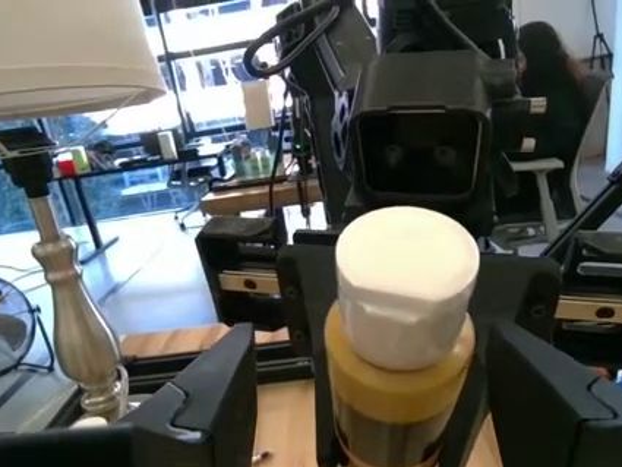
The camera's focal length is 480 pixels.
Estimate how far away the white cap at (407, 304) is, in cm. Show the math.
Physical span ≈ 3.2 cm
Opposite edges: (407, 207), (407, 369)
Apparent span = 369 − 207 = 162 px
Distance from the camera = focal length × physical span ÷ apparent span = 480 × 3.2 ÷ 162 = 9.5 cm
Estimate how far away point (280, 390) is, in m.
0.584
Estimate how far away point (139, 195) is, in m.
4.226
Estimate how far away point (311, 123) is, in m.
0.517
